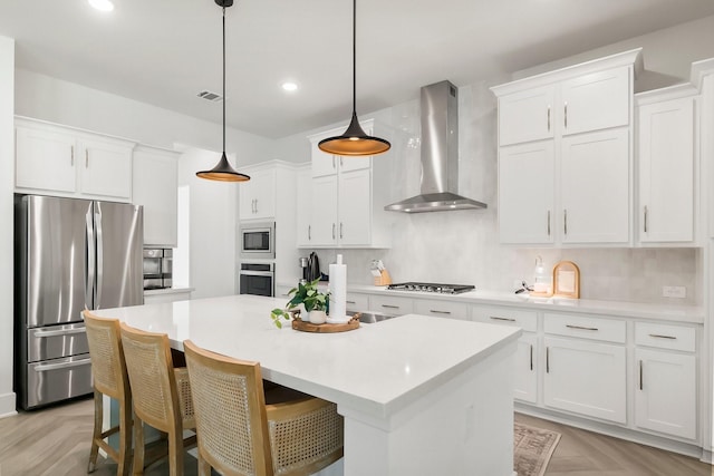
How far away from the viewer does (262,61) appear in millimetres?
3570

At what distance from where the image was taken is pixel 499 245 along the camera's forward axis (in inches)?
148

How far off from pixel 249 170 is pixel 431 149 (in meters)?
2.46

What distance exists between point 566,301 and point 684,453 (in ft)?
3.67

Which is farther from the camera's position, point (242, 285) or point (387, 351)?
point (242, 285)

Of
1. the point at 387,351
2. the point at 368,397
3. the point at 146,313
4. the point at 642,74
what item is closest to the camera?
the point at 368,397

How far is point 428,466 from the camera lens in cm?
133

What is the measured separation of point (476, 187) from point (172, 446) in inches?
130

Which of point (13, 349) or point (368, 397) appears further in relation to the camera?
point (13, 349)

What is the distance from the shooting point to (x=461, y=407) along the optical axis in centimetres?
154

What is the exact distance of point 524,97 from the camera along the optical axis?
328cm

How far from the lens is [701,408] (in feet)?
8.03

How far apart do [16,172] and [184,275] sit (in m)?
3.19

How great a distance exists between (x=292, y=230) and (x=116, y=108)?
2301 mm

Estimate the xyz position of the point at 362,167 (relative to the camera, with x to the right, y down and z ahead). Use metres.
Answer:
(0.05, -0.75, 4.34)

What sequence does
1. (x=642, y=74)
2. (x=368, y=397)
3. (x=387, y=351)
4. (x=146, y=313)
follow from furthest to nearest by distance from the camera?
(x=642, y=74), (x=146, y=313), (x=387, y=351), (x=368, y=397)

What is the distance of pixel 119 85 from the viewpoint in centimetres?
403

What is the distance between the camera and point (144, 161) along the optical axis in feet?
13.6

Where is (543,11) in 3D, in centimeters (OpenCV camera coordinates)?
(128, -155, 279)

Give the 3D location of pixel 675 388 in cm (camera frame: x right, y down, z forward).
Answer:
(198, 94, 253)

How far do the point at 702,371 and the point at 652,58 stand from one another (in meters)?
2.27

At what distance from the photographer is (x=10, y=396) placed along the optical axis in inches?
123

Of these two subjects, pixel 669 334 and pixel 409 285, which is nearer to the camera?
pixel 669 334
